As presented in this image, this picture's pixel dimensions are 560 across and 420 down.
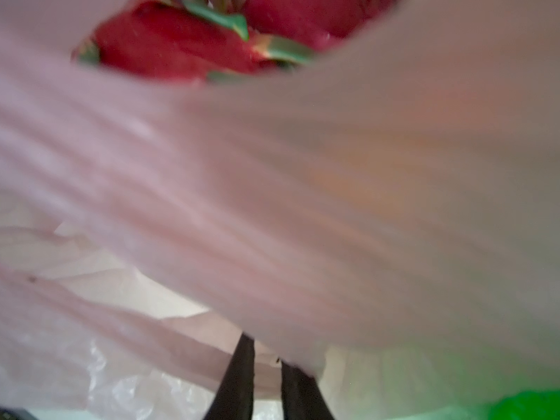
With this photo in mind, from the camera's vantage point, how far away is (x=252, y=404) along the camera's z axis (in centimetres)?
8.0

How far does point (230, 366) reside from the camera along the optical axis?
0.239 ft

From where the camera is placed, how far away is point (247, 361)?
0.249 ft

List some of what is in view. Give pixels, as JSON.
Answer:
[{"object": "red dragon fruit", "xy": [170, 47]}]

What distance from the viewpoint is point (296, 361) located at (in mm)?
76
